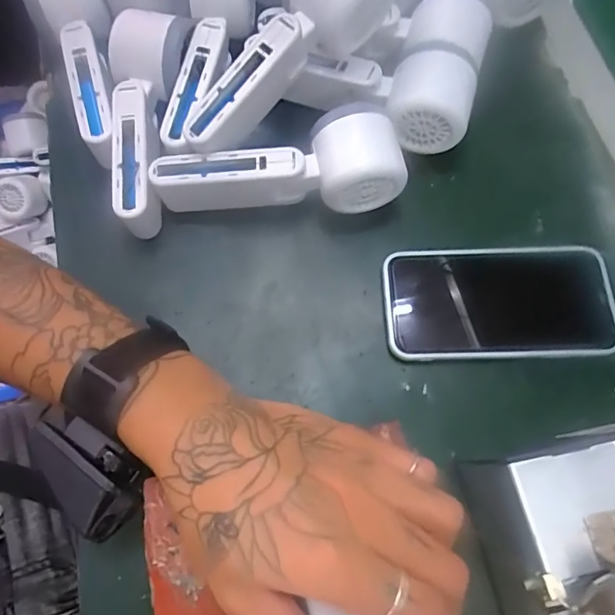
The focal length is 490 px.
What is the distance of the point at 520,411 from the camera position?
0.317m

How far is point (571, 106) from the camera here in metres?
0.374

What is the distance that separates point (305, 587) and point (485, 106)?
35.2cm

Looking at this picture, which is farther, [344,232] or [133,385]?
[344,232]

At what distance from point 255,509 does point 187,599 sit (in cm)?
8.2

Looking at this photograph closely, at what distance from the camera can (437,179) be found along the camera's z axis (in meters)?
0.363

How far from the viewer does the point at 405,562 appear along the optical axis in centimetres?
20.4

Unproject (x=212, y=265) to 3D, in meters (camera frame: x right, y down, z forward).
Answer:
(-0.067, -0.030, 0.339)

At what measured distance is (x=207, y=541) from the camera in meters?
0.207

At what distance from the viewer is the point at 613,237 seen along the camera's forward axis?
0.347m

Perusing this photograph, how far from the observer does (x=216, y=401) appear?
24.1cm

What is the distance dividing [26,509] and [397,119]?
1.349 feet

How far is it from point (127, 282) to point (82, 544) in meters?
0.166

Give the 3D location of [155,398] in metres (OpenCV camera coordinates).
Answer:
(-0.073, 0.043, 0.232)

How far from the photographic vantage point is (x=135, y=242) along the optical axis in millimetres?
343

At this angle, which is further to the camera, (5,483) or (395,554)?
(5,483)

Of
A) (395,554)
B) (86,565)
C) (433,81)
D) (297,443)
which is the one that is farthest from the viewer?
(433,81)

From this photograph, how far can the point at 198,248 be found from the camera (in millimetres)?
341

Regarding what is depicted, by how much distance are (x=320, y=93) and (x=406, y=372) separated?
0.705 feet

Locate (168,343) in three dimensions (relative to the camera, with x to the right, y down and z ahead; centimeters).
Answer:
(-7.4, 1.9, 25.8)

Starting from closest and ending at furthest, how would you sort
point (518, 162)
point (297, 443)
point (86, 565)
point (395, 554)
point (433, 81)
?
point (395, 554), point (297, 443), point (86, 565), point (433, 81), point (518, 162)

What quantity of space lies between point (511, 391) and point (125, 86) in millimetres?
326

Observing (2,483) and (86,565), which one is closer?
(86,565)
